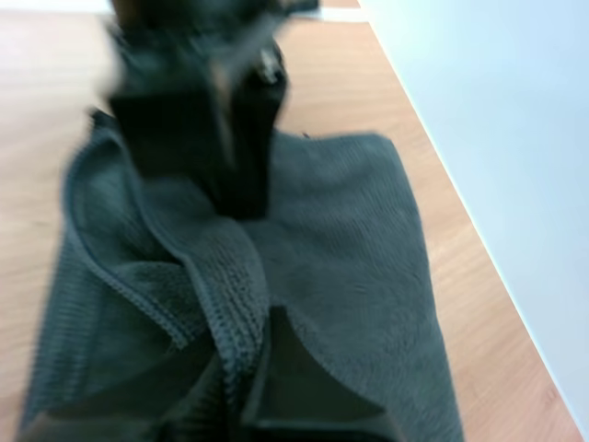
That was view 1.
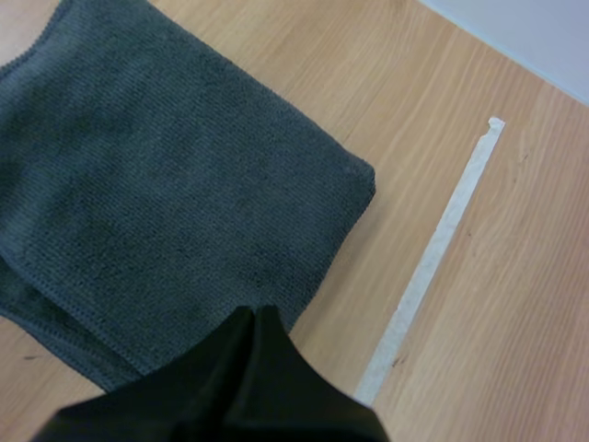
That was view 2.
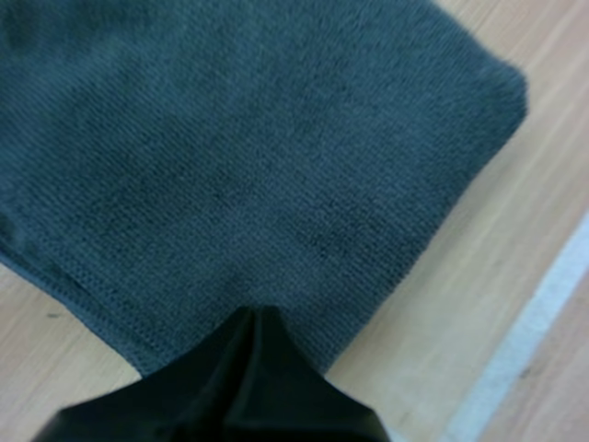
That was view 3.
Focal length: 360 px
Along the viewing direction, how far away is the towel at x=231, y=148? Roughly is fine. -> Approximately 13 centimeters
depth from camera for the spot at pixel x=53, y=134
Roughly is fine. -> Approximately 13 centimeters
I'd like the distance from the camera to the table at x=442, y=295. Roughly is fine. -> Approximately 16 centimeters
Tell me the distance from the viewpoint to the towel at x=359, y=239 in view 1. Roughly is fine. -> Approximately 18 centimeters
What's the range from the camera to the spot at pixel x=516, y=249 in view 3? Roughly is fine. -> Approximately 16 centimeters
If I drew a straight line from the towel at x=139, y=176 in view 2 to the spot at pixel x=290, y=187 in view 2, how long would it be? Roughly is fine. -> Approximately 9 centimeters
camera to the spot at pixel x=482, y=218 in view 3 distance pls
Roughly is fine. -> Approximately 16 centimeters
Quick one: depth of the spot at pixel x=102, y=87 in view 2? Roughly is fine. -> Approximately 21 centimeters
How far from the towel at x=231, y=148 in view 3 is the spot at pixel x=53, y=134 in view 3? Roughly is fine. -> Approximately 7 centimeters
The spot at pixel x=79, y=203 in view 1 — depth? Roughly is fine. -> Approximately 15 centimeters
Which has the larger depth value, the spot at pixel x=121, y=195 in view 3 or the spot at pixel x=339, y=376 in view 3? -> The spot at pixel x=339, y=376 in view 3
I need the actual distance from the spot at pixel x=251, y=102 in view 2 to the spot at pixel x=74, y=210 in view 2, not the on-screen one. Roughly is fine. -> Approximately 12 centimeters
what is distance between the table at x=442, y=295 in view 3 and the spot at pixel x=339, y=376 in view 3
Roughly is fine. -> Approximately 6 centimeters
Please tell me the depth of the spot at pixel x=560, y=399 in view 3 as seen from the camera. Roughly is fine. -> Approximately 15 centimeters
